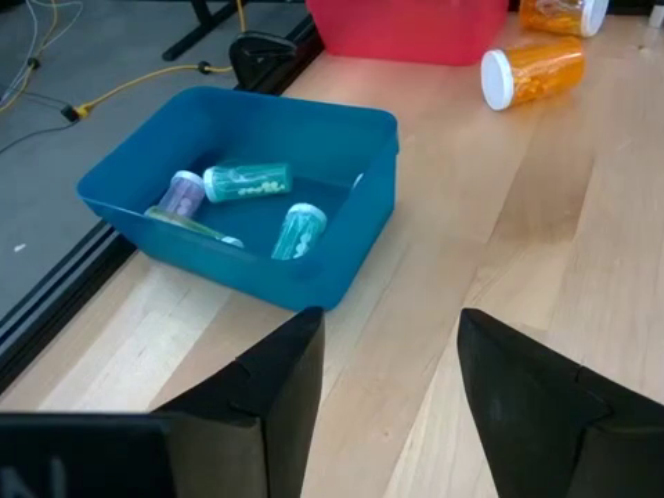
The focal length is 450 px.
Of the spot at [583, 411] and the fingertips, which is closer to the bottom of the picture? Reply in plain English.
The spot at [583, 411] is nearer the bottom of the picture than the fingertips.
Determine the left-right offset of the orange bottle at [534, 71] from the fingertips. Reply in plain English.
The TCP must translate sideways to align with the orange bottle at [534, 71], by 0.129 m to the right.
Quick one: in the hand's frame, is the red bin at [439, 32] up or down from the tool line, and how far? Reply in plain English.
The up/down offset of the red bin at [439, 32] from the tool axis, in gripper coordinates, is 0.105 m up.
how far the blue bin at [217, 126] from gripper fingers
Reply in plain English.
The straight-line distance between the gripper tips and the blue bin at [217, 126] is 0.303 m.
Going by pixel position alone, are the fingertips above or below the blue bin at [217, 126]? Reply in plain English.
The fingertips appear below the blue bin at [217, 126] in the picture.
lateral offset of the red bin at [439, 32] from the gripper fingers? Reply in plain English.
I need to move sideways to line up with the red bin at [439, 32], and the move is 0.066 m to the right.
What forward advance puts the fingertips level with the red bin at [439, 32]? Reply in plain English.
Along where the gripper points, the separation between its tips and the red bin at [439, 32] is 0.344 m.
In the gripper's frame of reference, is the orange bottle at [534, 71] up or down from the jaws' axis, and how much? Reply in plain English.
The up/down offset of the orange bottle at [534, 71] from the tool axis, in the end effector's frame, is 0.070 m up.
